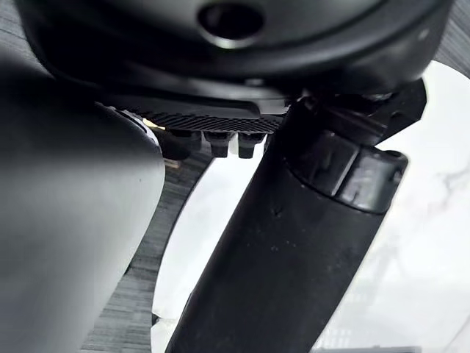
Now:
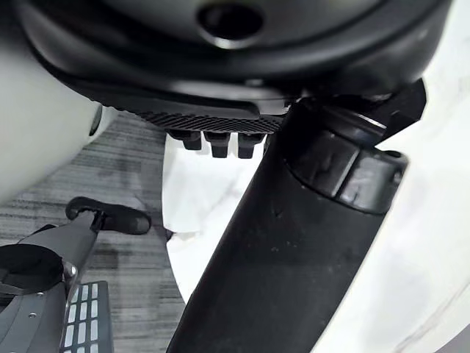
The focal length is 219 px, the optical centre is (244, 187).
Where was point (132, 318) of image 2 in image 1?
out of view
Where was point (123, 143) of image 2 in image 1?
hidden
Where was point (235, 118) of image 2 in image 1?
on the gripper
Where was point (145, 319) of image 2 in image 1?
out of view
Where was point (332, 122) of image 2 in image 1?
on the gripper
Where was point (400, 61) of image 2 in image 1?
on the gripper
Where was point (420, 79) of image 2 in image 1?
on the gripper
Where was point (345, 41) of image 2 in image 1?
on the gripper
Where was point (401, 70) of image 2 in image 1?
on the gripper
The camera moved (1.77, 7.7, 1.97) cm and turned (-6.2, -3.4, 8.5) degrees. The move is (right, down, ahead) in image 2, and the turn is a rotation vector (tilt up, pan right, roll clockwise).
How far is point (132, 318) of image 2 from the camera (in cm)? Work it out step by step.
Same point in image 1: out of view, so can't triangulate
Depth ≈ 64.9 cm
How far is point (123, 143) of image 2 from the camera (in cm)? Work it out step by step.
Same point in image 1: hidden, so can't triangulate
Depth ≈ 58.4 cm
